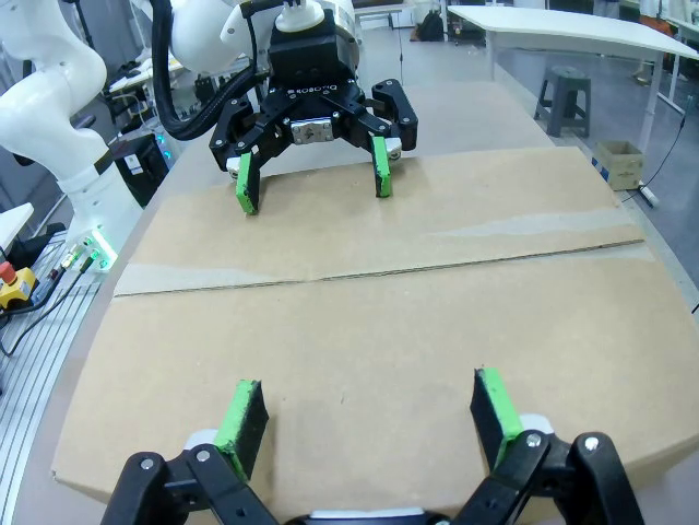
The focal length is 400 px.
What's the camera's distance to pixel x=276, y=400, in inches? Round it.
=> Around 7 in.
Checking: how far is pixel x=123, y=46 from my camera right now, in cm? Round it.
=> It's roughly 323 cm from the lens.
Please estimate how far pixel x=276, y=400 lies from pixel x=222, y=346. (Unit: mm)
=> That's roughly 45 mm.
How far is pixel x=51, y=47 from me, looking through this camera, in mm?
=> It's 420 mm away.
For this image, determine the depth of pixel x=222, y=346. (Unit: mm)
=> 191 mm from the camera.
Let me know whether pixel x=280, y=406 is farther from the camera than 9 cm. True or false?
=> True
